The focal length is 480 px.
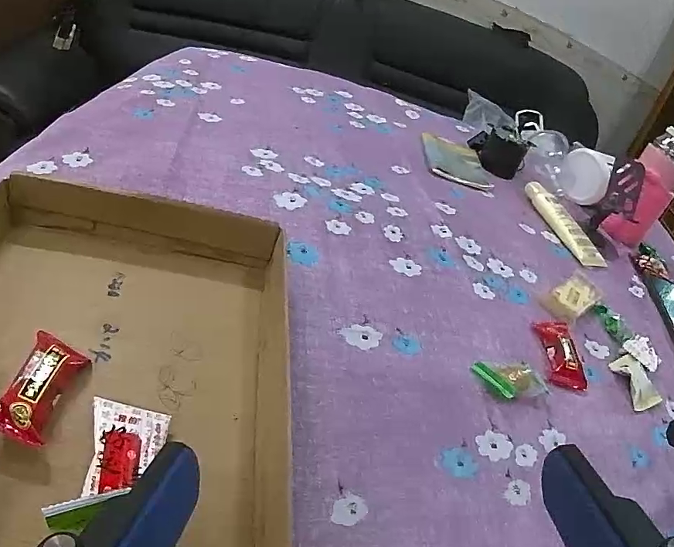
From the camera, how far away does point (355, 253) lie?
1.207 ft

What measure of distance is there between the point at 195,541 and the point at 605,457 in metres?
0.271

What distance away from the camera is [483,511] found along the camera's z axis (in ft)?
0.732

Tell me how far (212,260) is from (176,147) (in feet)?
0.529

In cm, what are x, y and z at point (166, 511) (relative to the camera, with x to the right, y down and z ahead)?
(-3.8, 5.1, 8.9)

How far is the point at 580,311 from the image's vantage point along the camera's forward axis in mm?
387

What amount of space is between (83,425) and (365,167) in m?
0.384

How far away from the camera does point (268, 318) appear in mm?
268

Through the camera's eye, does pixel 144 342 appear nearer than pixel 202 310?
Yes

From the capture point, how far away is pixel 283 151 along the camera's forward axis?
47.2cm

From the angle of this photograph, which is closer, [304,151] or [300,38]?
[304,151]

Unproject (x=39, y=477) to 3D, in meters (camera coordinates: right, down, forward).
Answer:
(-0.134, 0.085, 0.165)

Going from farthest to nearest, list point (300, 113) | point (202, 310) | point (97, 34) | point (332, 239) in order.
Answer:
point (97, 34), point (300, 113), point (332, 239), point (202, 310)

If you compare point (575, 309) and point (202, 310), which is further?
point (575, 309)

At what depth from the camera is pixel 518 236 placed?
0.478 meters

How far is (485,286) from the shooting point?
1.269ft

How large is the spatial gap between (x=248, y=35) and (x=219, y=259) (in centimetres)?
126.7

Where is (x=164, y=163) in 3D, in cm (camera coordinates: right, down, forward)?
(-14.9, -9.6, 38.3)

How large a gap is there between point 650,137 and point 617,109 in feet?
0.870

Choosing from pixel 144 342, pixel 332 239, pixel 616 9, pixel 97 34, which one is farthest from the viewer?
pixel 616 9

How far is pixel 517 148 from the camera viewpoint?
0.584 m

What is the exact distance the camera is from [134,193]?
0.930 ft

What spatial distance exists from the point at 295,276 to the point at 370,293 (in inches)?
2.15
